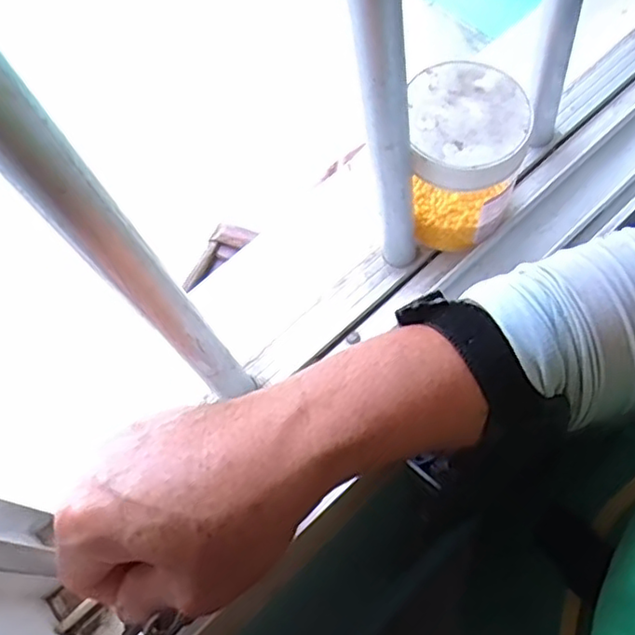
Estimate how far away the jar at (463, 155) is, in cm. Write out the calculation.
Opposite edges: (460, 59), (469, 248)
Real span ≈ 9.8 cm
Span in the image = √((469 − 460)² + (248 − 59)²) = 189 px
Focal length ≈ 650 px
Depth = focal length × real span / span in the image = 650 × 9.8 / 189 = 33.7 cm
